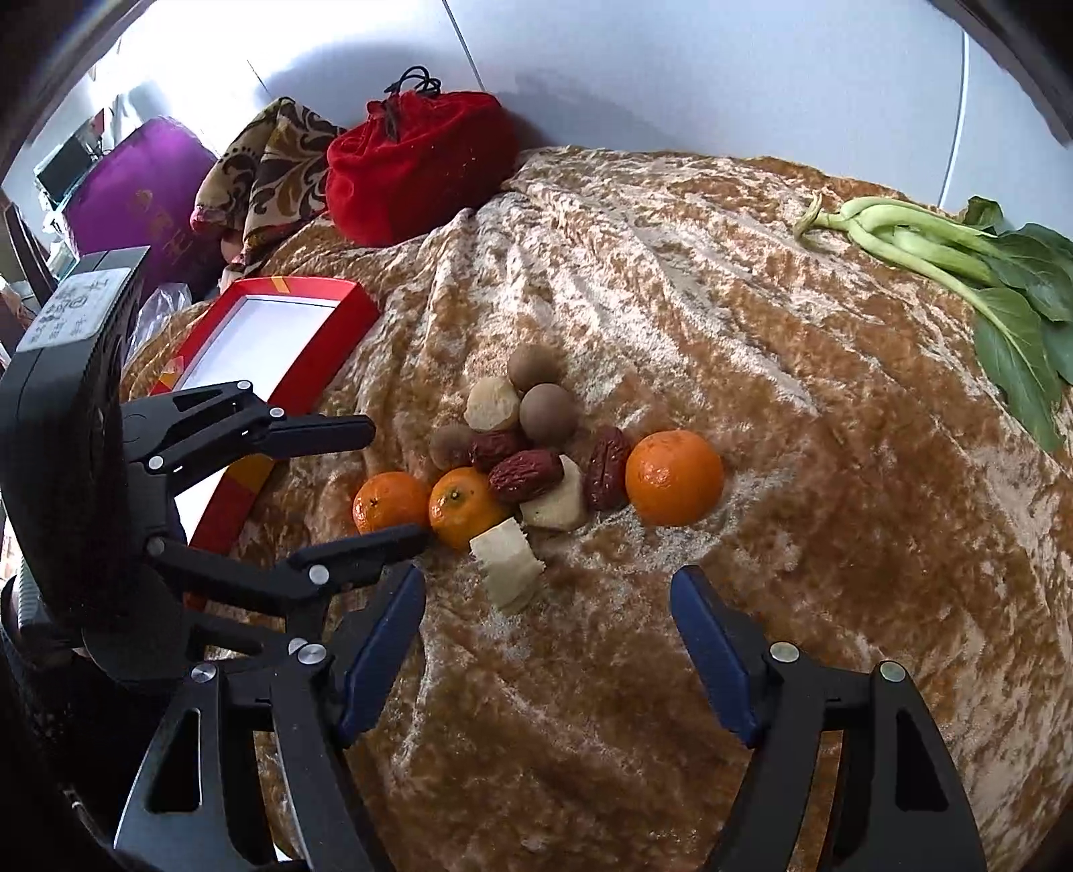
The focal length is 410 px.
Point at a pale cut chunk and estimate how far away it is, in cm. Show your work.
Position in the image: (508, 565)
Edges: (487, 531), (528, 603)
Span in pixels = sqrt((528 - 487)^2 + (603 - 531)^2) = 83 px
True span: about 2.9 cm
Depth = focal length * true span / span in pixels = 410 * 2.9 / 83 = 14.3 cm
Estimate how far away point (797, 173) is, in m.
0.202
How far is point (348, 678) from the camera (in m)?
0.063
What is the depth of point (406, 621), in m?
0.092
